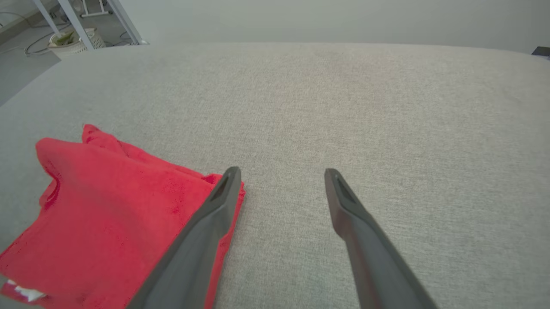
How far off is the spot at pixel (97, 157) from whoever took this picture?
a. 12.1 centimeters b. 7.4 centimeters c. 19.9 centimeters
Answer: c.
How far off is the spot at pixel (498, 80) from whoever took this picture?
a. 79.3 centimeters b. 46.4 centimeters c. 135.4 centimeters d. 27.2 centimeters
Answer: d.
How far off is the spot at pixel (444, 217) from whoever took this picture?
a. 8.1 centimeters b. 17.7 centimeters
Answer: b.
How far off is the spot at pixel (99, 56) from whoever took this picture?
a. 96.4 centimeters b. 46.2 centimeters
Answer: b.
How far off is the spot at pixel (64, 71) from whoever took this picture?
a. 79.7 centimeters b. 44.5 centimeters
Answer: b.
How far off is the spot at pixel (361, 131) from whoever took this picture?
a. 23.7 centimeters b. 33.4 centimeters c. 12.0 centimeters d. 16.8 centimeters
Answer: a.
